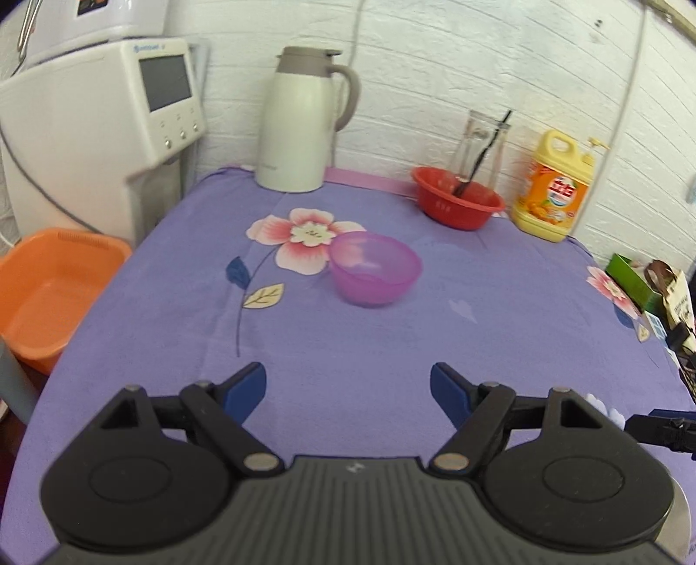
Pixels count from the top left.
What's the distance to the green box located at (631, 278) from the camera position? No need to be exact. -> 28in
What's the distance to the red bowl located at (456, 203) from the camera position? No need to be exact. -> 20in
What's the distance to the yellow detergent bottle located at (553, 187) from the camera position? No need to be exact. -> 22in
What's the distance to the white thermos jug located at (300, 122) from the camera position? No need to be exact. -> 18in
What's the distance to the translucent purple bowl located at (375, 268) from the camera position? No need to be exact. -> 15in
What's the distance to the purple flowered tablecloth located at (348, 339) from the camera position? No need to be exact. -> 12in
